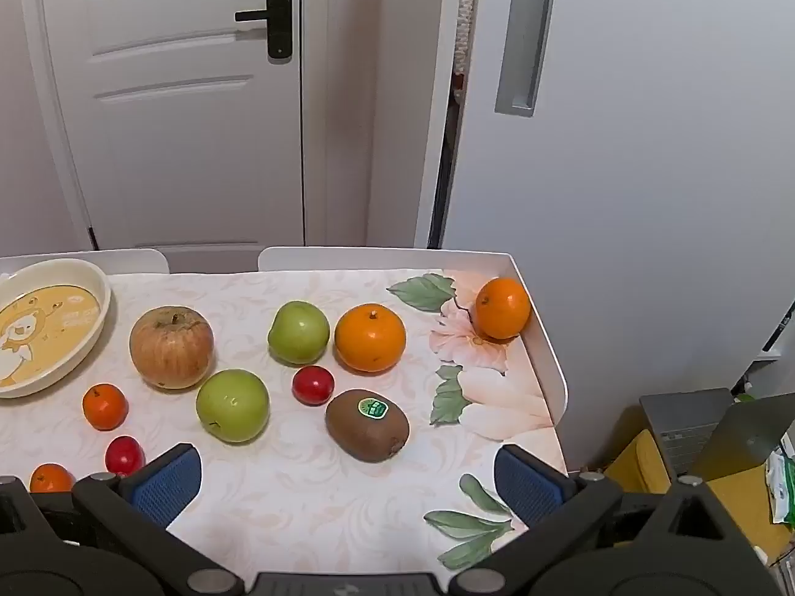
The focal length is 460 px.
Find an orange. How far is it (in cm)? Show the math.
Pixel: (503, 306)
Endpoints: (478, 292), (524, 329)
Span in the image = √((524 - 478)² + (329 - 292)²) = 59 px
Actual span ≈ 5.6 cm
Distance from the camera = focal length × actual span / span in the image = 460 × 5.6 / 59 = 43.7 cm
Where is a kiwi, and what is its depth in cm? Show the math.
Pixel: (368, 424)
Endpoints: (337, 395), (395, 453)
Span in the image = √((395 - 337)² + (453 - 395)²) = 82 px
Actual span ≈ 6.1 cm
Distance from the camera = focal length × actual span / span in the image = 460 × 6.1 / 82 = 34.2 cm
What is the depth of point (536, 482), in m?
0.10
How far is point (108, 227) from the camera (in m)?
1.39
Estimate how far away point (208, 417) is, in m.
0.32
